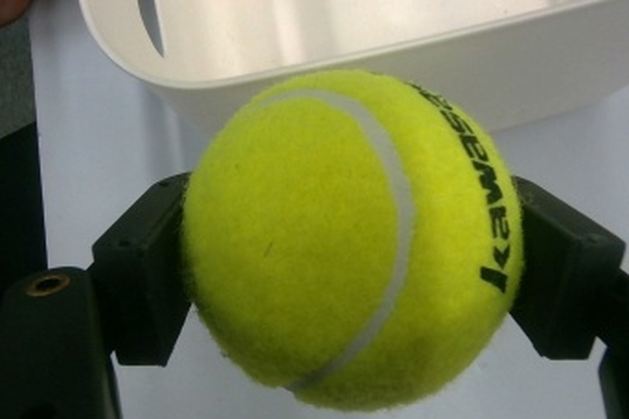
Q1. Looking at the yellow-green tennis ball near 354,237, how wide is it?
A) 0.033 meters
B) 0.068 meters
A1. B)

Q2. depth of the yellow-green tennis ball near 354,237
A) 0.016 meters
B) 0.066 meters
C) 0.041 meters
D) 0.025 meters
A2. B)

